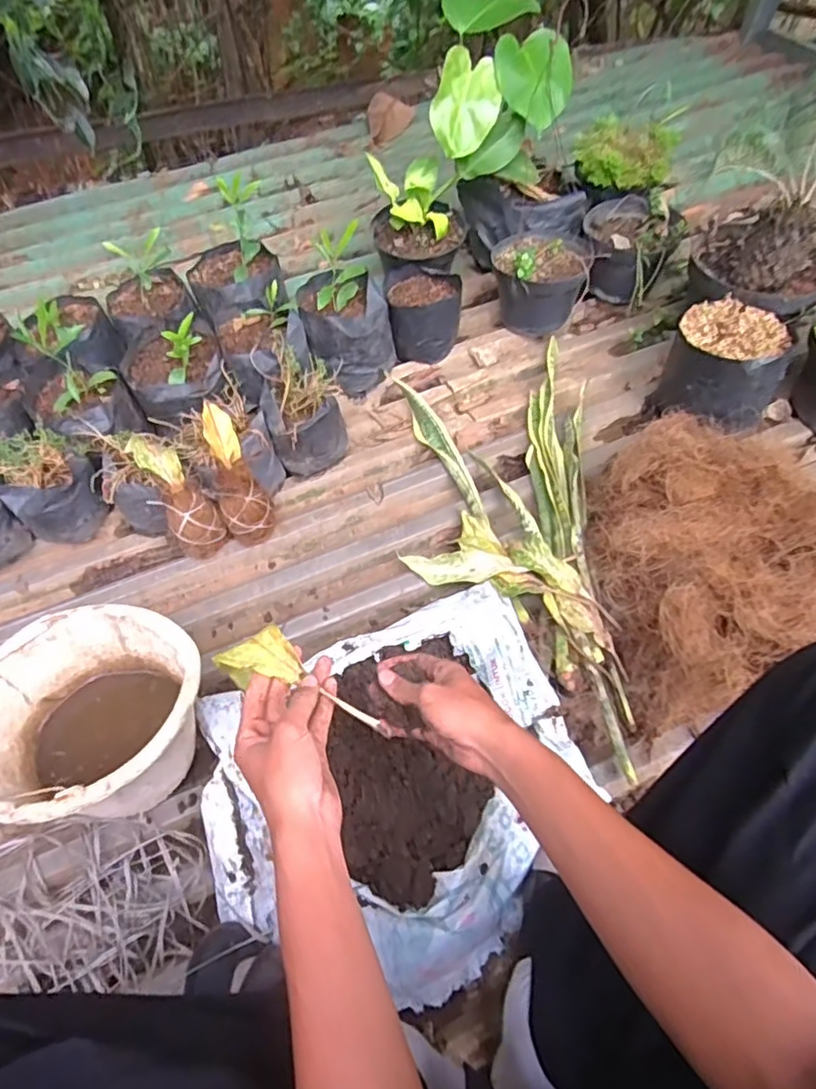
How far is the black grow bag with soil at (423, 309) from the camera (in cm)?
110.0
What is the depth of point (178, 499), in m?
0.846
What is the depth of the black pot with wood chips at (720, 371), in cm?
93.6
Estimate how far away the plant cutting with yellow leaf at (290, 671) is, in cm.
51.4
